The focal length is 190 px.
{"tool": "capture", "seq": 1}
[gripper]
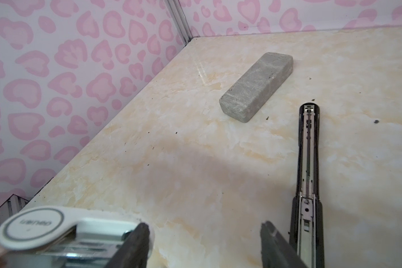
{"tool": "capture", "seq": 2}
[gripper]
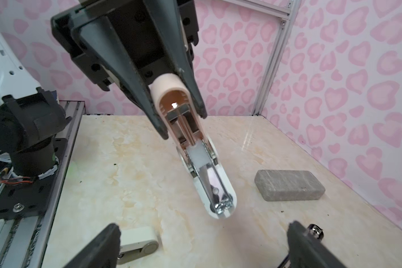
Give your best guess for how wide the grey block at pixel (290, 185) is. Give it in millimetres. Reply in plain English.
Roughly 72 millimetres.

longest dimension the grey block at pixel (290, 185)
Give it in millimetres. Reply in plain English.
Looks like 167 millimetres.

